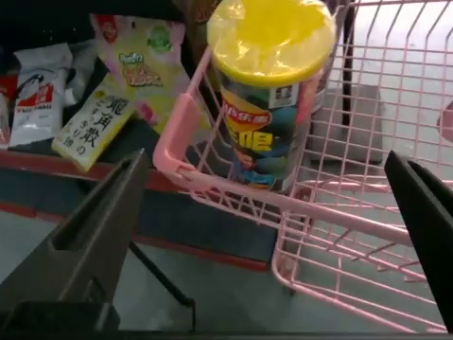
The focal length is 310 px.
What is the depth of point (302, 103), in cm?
19.0
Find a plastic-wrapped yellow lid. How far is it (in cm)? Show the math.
Position in the image: (271, 36)
Edges: (208, 43), (334, 43)
Span in the image = 334 - 208 = 126 px
Actual span ≈ 6.7 cm
Distance = focal length · actual span / span in the image = 310 · 6.7 / 126 = 16.5 cm
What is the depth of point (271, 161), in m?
0.257
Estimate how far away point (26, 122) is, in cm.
64.4
